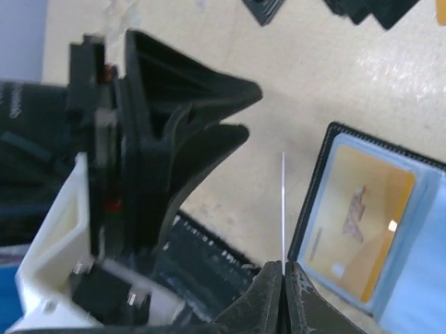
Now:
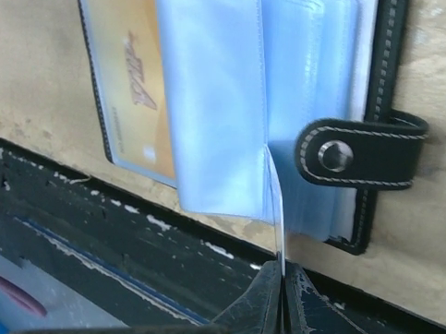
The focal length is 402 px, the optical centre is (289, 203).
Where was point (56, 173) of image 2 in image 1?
[224, 252]
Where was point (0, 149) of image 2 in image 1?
[177, 217]
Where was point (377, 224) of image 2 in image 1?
out of view
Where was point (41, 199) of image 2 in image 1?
[194, 266]
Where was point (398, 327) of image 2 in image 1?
out of view
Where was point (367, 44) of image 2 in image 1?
out of view
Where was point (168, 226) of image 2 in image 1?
hidden
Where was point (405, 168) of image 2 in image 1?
out of view
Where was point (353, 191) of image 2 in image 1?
out of view
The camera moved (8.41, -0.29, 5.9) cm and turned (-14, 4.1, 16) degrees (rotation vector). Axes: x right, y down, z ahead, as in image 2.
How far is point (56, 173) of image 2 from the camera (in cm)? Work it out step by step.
In image 1: (224, 252)
Lens distortion: small
With the camera's turn undone = (224, 252) rotated by (14, -4.1, -16) degrees = (197, 175)
Shift in x = 197 - 56 = 141 px
Pixels from centre = 197 - 289 = -92 px
Depth = (focal length * move right - pixels from centre * move ahead) / shift = (402 * 8.41 - (-92) * 5.9) / 141 = (3380.82 - (-542.8)) / 141 = 3923.62 / 141 = 27.8 cm
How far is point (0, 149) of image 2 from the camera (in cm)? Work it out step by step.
In image 1: (177, 217)
Lens distortion: too large to triangulate
Depth ~ 30.2 cm
